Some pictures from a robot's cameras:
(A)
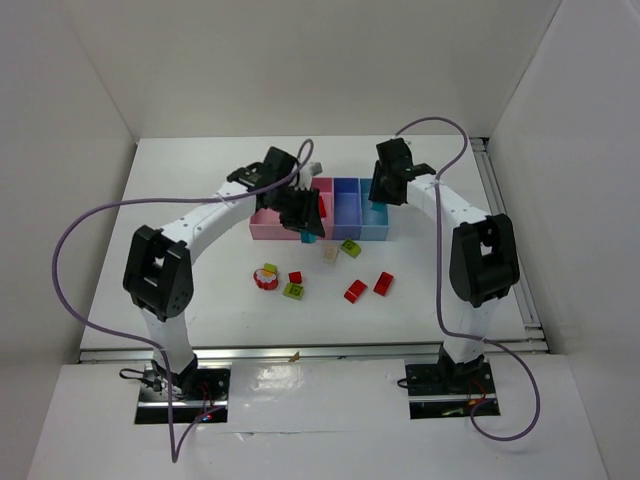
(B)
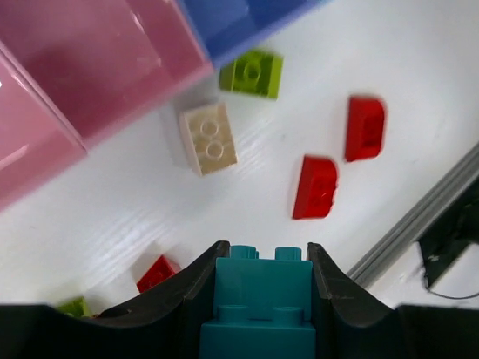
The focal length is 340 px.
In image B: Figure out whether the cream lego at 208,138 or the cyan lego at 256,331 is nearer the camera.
the cyan lego
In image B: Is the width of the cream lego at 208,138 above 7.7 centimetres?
no
